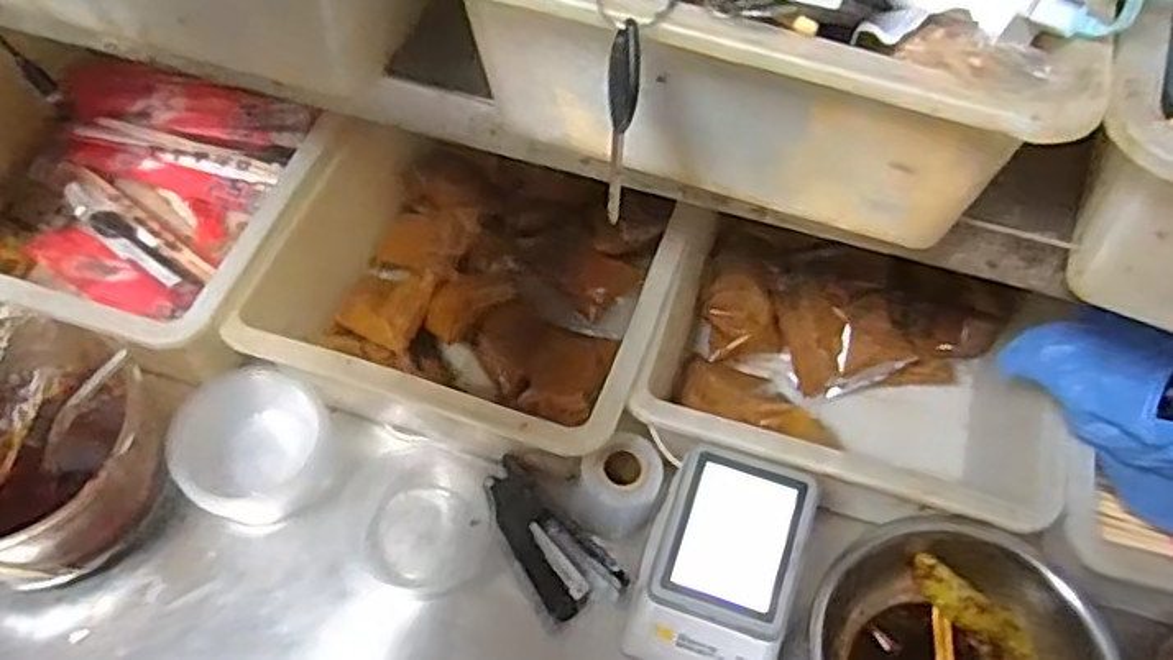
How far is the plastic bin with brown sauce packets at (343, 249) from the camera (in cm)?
71.8
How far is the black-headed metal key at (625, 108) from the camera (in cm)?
37.9
